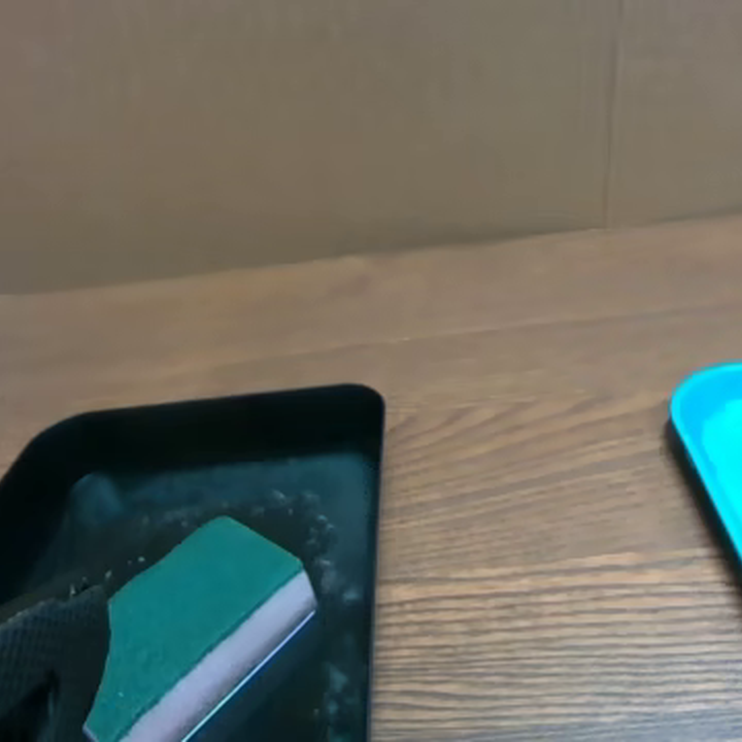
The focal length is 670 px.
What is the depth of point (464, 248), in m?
0.591
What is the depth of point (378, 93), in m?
0.536
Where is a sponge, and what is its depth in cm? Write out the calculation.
Location: (211, 609)
Edge pixels: (132, 581), (234, 689)
Size in the image = √((234 - 132)² + (689 - 581)²) = 149 px
Physical size ≈ 5.8 cm
Distance from the camera = focal length × physical size / size in the image = 670 × 5.8 / 149 = 26.1 cm
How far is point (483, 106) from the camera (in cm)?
54.1
